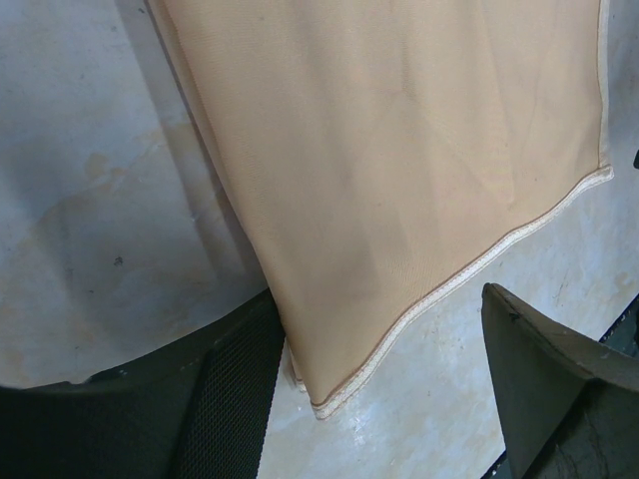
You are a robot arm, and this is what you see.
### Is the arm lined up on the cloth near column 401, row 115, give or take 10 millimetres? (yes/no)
No

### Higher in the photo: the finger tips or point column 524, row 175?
Point column 524, row 175

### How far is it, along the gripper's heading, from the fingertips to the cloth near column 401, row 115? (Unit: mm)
61 millimetres

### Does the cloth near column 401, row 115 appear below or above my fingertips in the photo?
Above

